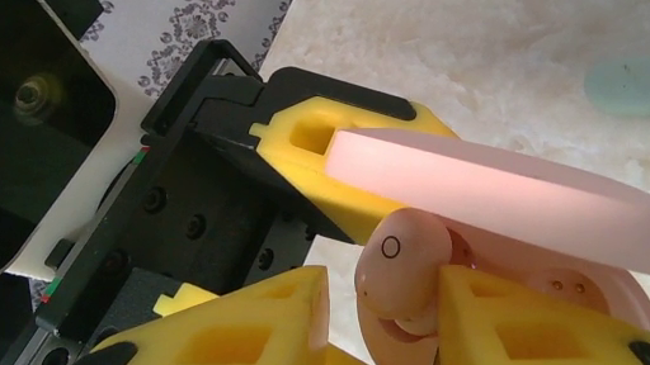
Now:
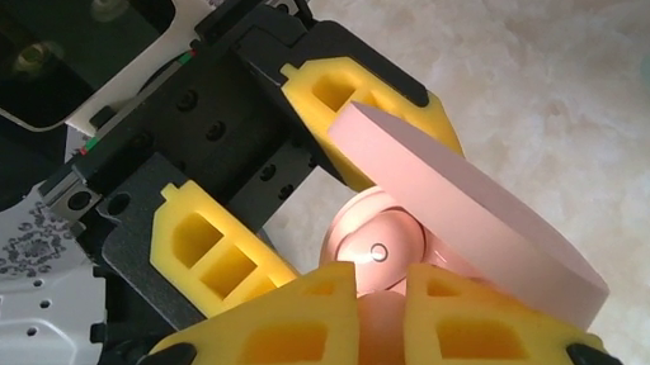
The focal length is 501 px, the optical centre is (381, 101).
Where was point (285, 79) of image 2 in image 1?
moved
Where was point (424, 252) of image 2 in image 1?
moved
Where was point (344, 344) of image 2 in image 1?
on the gripper
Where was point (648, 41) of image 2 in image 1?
[581, 64]
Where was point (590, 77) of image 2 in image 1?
[541, 108]
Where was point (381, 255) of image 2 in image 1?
moved
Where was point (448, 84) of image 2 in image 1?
hidden
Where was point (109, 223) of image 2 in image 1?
out of view
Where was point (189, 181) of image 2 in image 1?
moved
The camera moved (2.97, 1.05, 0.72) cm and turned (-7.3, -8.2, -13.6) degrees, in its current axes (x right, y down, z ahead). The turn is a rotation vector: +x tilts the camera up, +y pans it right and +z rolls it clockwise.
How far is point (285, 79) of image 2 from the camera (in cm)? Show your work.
In image 1: it moved, so can't triangulate
Depth by eye ≈ 13.4 cm
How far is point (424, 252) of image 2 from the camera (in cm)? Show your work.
In image 1: it moved, so can't triangulate
Depth by eye ≈ 10.7 cm
